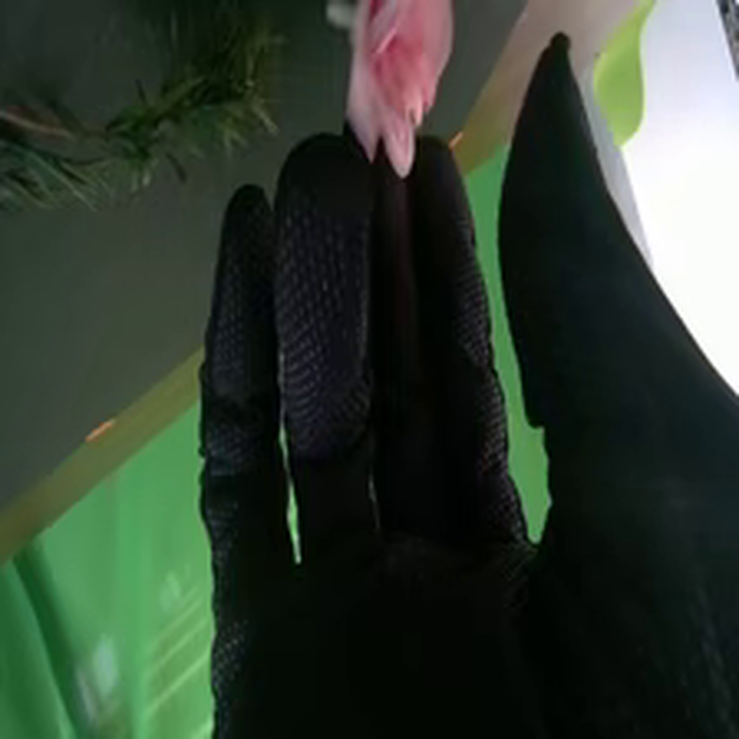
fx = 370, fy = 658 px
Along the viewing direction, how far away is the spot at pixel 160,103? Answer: 7.2 centimetres.
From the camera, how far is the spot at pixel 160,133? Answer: It's about 7.3 centimetres away.
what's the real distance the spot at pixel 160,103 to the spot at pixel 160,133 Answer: They're about 0.3 centimetres apart.
